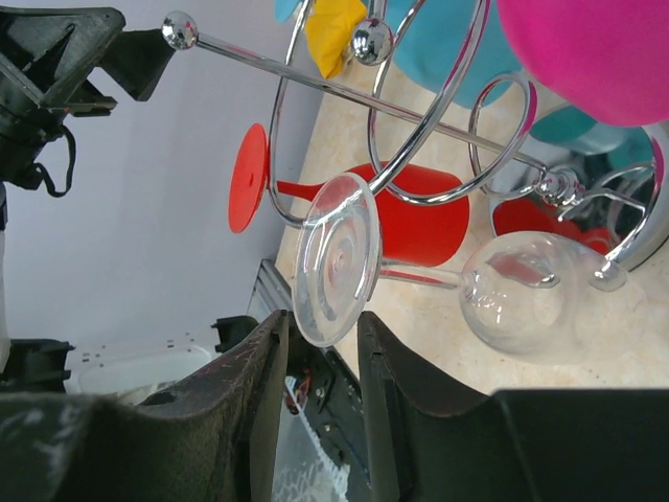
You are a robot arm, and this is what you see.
nearer the camera, the spot at <407, 101> or the bowl at <520, 292> - The bowl at <520, 292>
the spot at <90, 297> depth - 31.6 inches
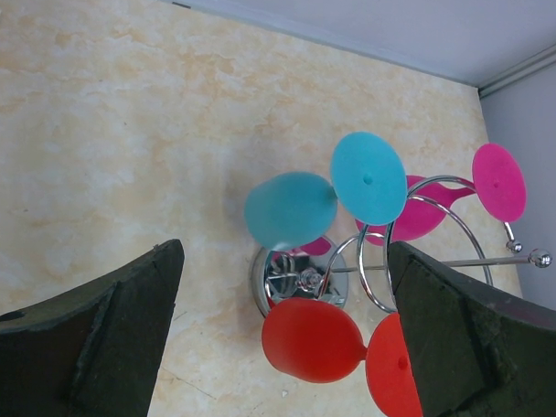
nearer the camera, the spot at <276, 95> or the spot at <382, 205> - The spot at <382, 205>
the rack at <288, 281> depth - 18.6 inches
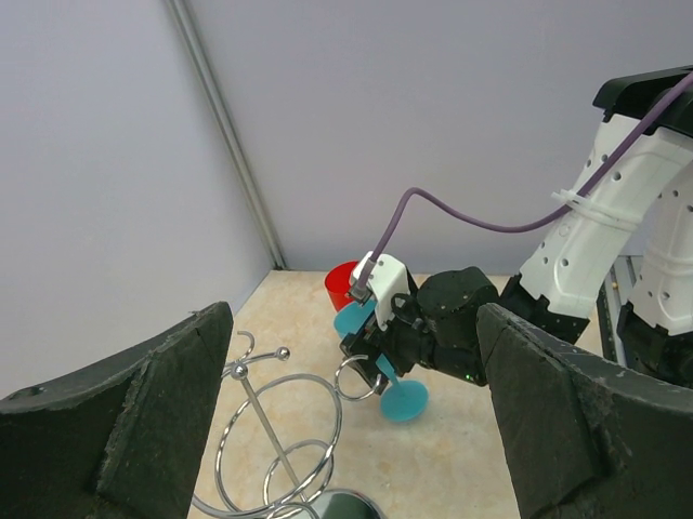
nearer the camera, the spot at <316, 401> or the spot at <512, 361> - The spot at <512, 361>
the spot at <270, 203> depth - 39.8 inches
